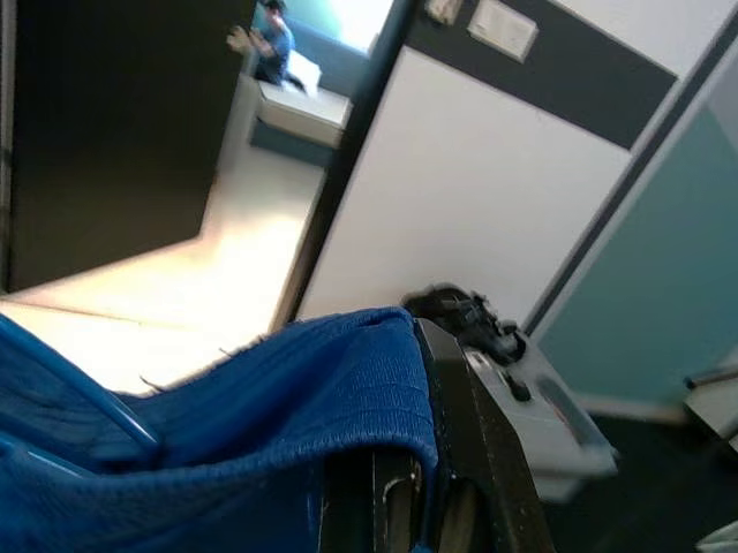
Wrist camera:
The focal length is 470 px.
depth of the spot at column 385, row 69 roughly 99.9 cm
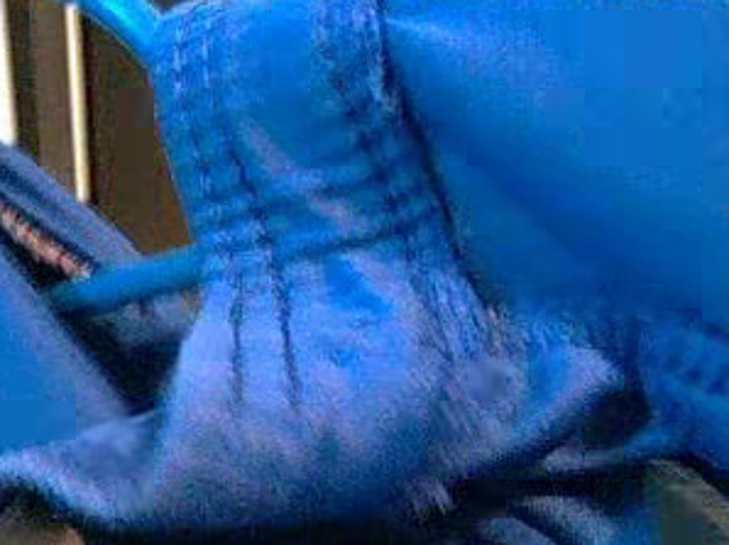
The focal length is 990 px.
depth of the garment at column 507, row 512 roughly 12.1 cm
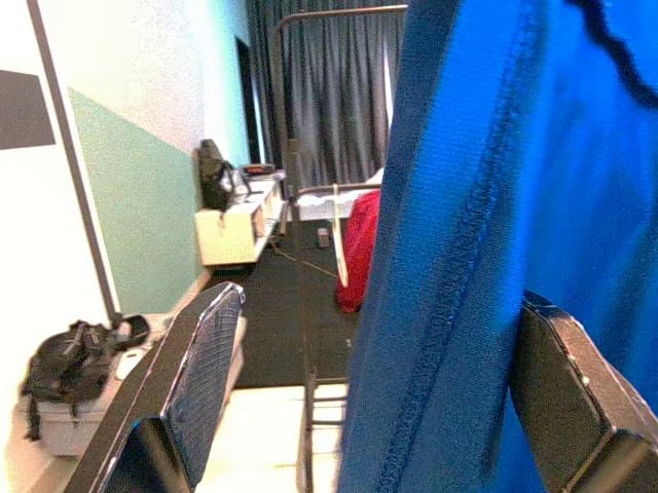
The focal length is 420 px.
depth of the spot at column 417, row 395 roughly 9.7 cm
